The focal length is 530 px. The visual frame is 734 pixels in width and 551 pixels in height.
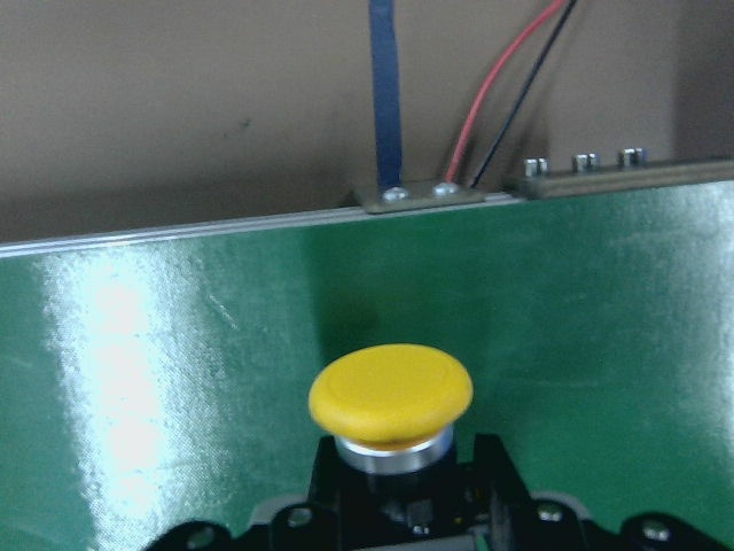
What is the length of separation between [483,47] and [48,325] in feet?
0.588

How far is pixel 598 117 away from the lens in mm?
215

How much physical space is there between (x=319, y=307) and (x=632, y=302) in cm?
9.4

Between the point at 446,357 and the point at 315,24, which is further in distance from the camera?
the point at 315,24

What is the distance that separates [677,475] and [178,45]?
0.234 meters

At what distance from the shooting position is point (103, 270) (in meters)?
0.150

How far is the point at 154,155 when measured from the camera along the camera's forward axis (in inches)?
8.27

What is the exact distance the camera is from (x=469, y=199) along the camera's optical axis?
152mm

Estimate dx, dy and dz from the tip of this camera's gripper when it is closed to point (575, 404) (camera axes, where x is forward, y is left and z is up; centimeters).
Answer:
(0.9, -5.3, 1.7)

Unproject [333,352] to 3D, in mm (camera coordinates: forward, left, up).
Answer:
(160, 11, -23)

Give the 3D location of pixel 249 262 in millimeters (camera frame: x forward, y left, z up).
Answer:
(152, 34, 4)

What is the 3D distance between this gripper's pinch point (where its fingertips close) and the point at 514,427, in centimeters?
3.7

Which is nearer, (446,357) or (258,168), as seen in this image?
(446,357)

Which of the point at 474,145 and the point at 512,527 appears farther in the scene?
the point at 474,145

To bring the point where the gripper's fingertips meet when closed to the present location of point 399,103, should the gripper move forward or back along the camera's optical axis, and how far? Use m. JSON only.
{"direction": "forward", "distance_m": 0.050}

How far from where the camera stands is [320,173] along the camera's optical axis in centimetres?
21.5

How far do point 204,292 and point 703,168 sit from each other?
0.146 m

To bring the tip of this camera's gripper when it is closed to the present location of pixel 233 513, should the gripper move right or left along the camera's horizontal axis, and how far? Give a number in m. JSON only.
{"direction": "left", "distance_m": 0.055}

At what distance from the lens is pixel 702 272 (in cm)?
15.9

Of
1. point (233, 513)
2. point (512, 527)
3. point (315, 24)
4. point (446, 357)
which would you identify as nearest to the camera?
point (512, 527)

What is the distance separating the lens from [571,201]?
15.1 centimetres

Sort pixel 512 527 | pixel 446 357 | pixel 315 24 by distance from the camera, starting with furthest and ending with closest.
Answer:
pixel 315 24 > pixel 446 357 > pixel 512 527

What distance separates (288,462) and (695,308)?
13.4 centimetres

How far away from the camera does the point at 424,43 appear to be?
20.6cm

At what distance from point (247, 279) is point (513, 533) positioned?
0.094 meters

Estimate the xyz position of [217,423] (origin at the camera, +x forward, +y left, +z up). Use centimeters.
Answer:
(16.3, 4.7, -4.5)

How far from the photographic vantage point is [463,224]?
152 mm
